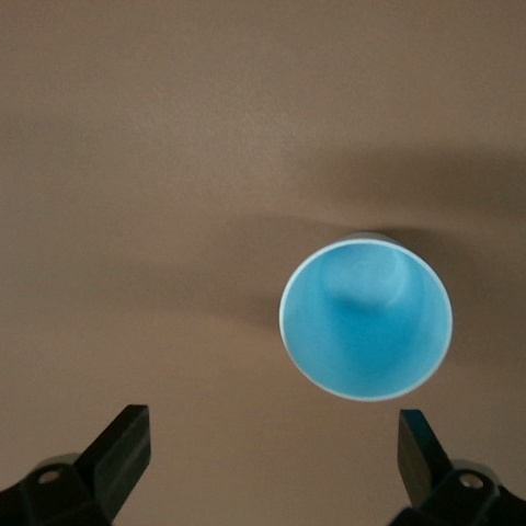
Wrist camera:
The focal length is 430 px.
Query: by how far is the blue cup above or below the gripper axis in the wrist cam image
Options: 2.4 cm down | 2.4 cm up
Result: 2.4 cm up
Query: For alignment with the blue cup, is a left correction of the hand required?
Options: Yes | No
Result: No
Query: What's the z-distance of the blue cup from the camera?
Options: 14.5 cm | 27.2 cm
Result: 27.2 cm
